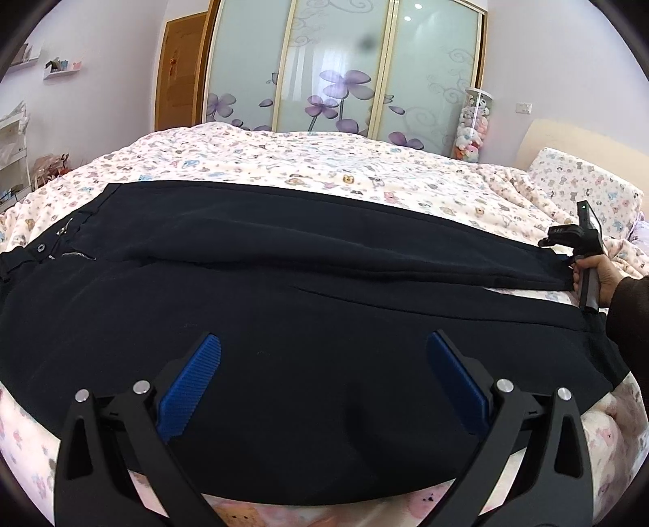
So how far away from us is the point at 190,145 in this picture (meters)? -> 0.666 meters
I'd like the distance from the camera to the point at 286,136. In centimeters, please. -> 101.8 centimeters
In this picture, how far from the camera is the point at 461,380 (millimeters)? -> 73 millimeters
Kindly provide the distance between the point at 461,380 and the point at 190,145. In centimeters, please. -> 88.5 centimeters
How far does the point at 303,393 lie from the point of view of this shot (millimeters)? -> 133 millimeters
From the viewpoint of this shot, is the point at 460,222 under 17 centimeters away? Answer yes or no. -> no
